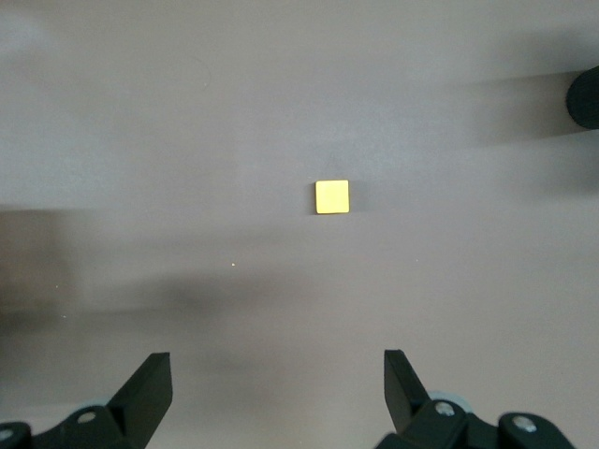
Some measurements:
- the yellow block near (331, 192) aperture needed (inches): 2.0
